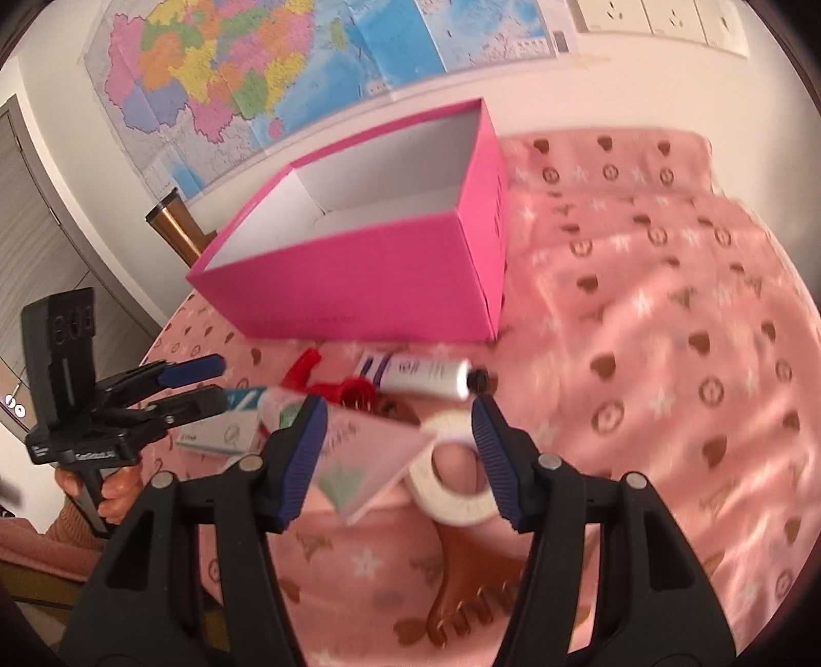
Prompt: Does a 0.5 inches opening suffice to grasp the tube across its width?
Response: No

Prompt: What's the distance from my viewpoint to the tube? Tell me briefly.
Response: The camera depth at the tube is 8.4 inches.

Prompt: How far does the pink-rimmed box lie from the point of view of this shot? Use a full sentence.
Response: In camera coordinates, the pink-rimmed box has a depth of 6.5 inches.

